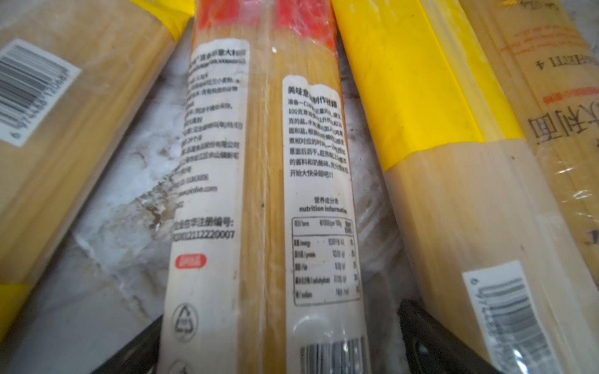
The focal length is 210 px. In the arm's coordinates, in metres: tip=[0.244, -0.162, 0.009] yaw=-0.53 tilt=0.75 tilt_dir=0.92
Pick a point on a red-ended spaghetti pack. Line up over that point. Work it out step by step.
Red-ended spaghetti pack: at (259, 181)
Going straight down, the gripper lands at: (293, 317)
Error right in the picture ≈ -0.016 m
Error up in the picture ≈ 0.051 m
Picture right, in the arm's axes = (cos(yaw), sin(yaw)) = (cos(-0.53), sin(-0.53)) = (0.863, -0.506)
Picture up, in the arm's axes = (-sin(yaw), cos(yaw)) = (0.506, 0.863)
Move = error right · picture right + error up · picture up = -0.016 · (0.863, -0.506) + 0.051 · (0.506, 0.863) = (0.012, 0.052) m
Target = tip + move = (0.244, -0.162) + (0.012, 0.052) = (0.256, -0.110) m
Length of the move = √(0.012² + 0.052²) = 0.053 m
Lined up before the move (within 0.02 m)? 0.053 ≥ 0.02, so no
